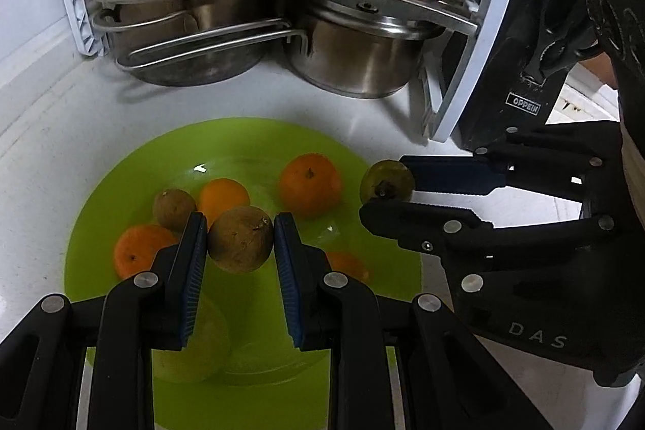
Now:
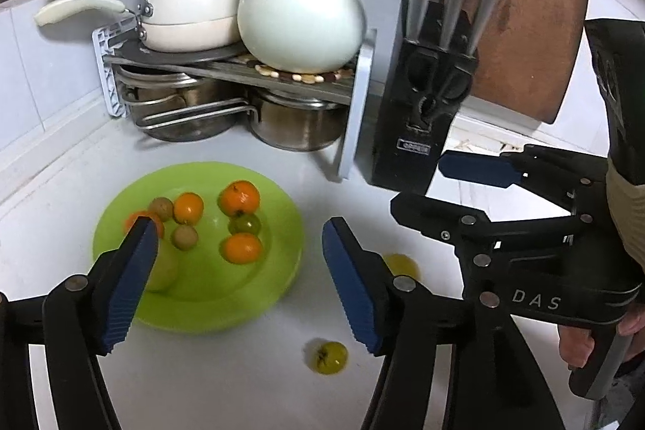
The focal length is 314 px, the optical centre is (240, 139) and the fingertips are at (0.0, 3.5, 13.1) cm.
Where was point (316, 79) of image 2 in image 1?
out of view
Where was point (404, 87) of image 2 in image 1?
[530, 25]
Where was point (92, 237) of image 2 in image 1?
[64, 253]
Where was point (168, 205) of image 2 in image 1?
[187, 203]
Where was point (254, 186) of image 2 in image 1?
[331, 163]
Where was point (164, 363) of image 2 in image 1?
out of view
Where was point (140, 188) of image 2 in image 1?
[133, 171]
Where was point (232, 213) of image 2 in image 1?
[302, 209]
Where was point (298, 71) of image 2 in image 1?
out of view
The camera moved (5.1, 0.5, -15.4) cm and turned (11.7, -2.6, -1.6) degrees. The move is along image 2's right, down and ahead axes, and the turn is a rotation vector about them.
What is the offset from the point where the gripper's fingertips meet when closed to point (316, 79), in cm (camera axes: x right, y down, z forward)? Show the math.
Same point in image 1: out of view, so can't triangulate
Depth ~ 34.5 cm
Right of the camera ~ 8.7 cm
Down from the camera ~ -6.8 cm
Offset = (right, down, depth) - fingertips = (8.7, -6.8, 34.5) - (0.0, 3.5, 13.1) = (8.7, -10.3, 21.4) cm
Between the fingers? no
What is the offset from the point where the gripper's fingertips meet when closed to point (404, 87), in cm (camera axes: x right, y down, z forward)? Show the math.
Same point in image 1: (530, 25)
Lens distortion: too large to triangulate
Depth ~ 30.2 cm
Right of the camera ~ 17.8 cm
Down from the camera ~ -5.6 cm
Offset = (right, down, depth) - fingertips = (17.8, -5.6, 30.2) - (0.0, 3.5, 13.1) = (17.8, -9.1, 17.1) cm
Between the fingers? no
